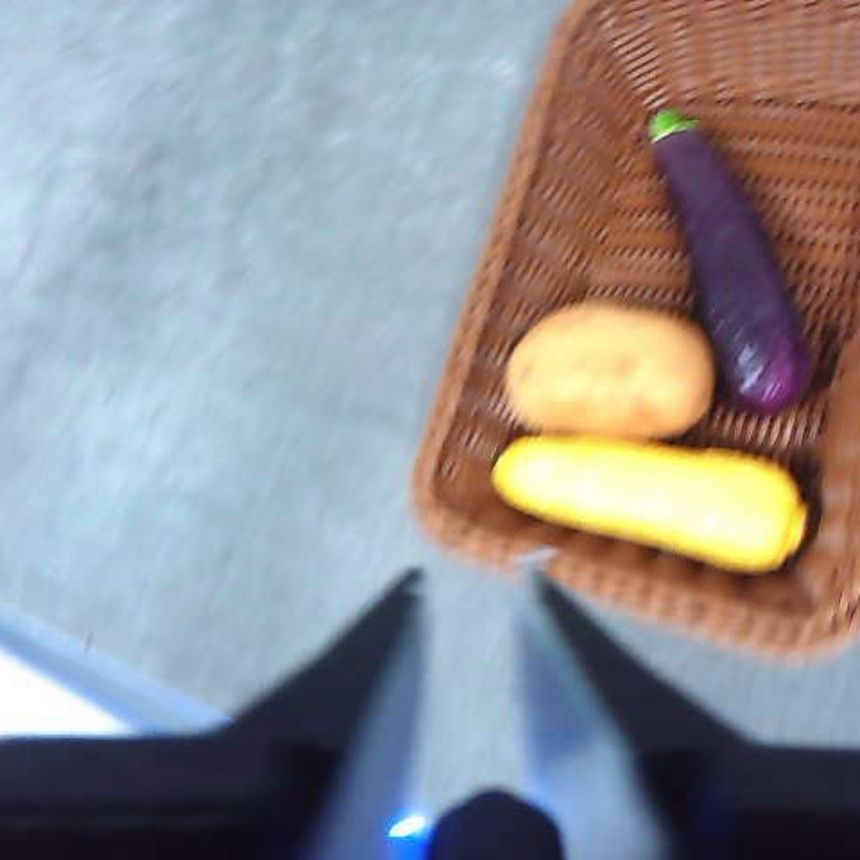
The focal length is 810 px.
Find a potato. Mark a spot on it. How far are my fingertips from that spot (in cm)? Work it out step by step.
Where the fingertips would meet: at (484, 583), depth: about 13.4 cm
Potato: at (604, 368), depth: about 33.2 cm
Forward = object depth - fingertip depth = 33.2 - 13.4 = 19.8 cm
Right of the fingertips: about 4.9 cm
Down from the fingertips: about -5.0 cm
Straight-line distance = sqrt(forward^2 + right^2 + down^2) = sqrt(19.8^2 + 4.9^2 + (-5.0)^2) = 21.0 cm
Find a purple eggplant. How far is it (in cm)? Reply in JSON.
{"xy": [748, 312], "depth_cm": 33.4}
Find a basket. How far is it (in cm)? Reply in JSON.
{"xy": [848, 111], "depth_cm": 38.4}
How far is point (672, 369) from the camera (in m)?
0.326
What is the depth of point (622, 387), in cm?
33.0
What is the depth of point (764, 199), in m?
0.391
